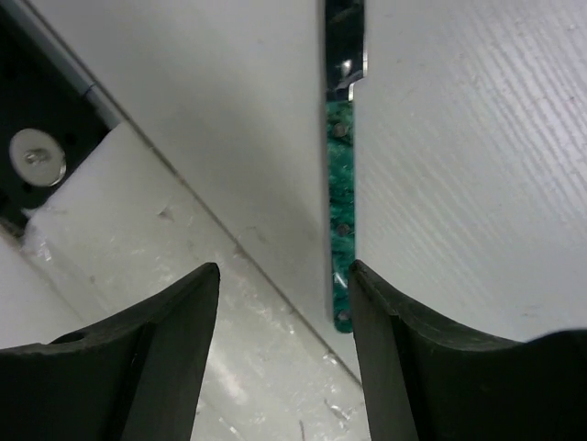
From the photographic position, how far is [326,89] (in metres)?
0.16

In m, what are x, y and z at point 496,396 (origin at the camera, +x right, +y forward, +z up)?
(0.025, 0.045, -0.022)

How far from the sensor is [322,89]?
0.16m

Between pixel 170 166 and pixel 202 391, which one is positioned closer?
pixel 170 166

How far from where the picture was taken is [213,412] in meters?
0.23

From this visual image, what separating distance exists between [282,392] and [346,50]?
0.604ft

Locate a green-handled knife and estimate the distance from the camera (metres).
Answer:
(341, 184), 0.167 metres

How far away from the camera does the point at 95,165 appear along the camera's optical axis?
18.5 centimetres

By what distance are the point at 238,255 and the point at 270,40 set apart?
103 millimetres

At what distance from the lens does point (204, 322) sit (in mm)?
125

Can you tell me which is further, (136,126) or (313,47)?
(136,126)

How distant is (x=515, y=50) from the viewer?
143 mm

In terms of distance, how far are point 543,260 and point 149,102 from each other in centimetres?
19.9

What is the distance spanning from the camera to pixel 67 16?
0.541 ft

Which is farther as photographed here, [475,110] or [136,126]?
[136,126]

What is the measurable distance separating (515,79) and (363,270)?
0.331ft

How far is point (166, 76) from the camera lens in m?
0.17

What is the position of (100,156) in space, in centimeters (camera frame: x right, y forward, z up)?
(-9.9, 18.3, 3.4)

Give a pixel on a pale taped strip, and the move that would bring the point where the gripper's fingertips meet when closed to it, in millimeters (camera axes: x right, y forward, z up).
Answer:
(248, 322), offset (-21, 51, -35)
